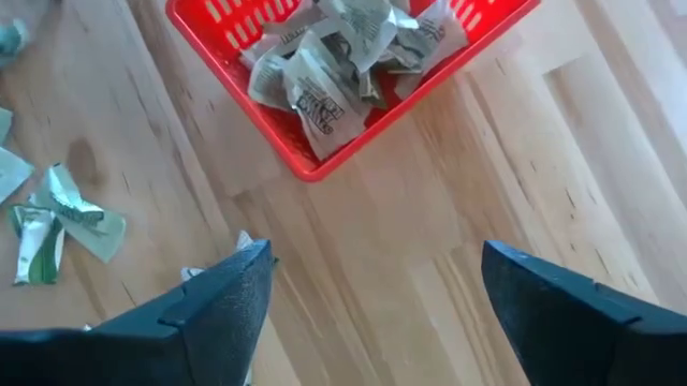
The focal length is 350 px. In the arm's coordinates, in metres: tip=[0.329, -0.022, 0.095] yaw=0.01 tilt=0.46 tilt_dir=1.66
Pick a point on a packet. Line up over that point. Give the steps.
Packet: pixel (39, 229)
Where the gripper would land: (370, 241)
Error right in the image ~ -0.194 m
Error up in the image ~ 0.007 m
Image right, in the arm's axes = (cos(yaw), sin(yaw)) = (cos(0.01), sin(0.01)) = (1.000, 0.010)
Image up, in the arm's axes = (-sin(yaw), cos(yaw)) = (-0.010, 1.000)
Move = error right * image right + error up * image up = -0.194 * (1.000, 0.010) + 0.007 * (-0.010, 1.000) = (-0.194, 0.005) m
New position = tip + move = (0.329, -0.022) + (-0.194, 0.005) = (0.135, -0.017) m
Distance to move = sqrt((-0.194)**2 + 0.005**2) = 0.194 m
Lined up before moving (within 0.02 m)? 0.194 >= 0.02, so no
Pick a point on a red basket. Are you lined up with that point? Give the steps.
Red basket: pixel (218, 25)
Where the gripper would land: (370, 241)
Error right in the image ~ -0.082 m
Error up in the image ~ 0.117 m
Image right, in the arm's axes = (cos(yaw), sin(yaw)) = (cos(0.01), sin(0.01)) = (1.000, 0.010)
Image up, in the arm's axes = (-sin(yaw), cos(yaw)) = (-0.010, 1.000)
Move = error right * image right + error up * image up = -0.082 * (1.000, 0.010) + 0.117 * (-0.010, 1.000) = (-0.083, 0.116) m
New position = tip + move = (0.329, -0.022) + (-0.083, 0.116) = (0.246, 0.094) m
Distance to move = sqrt((-0.083)**2 + 0.116**2) = 0.143 m
Lined up (within 0.02 m)? 0.143 >= 0.02, so no
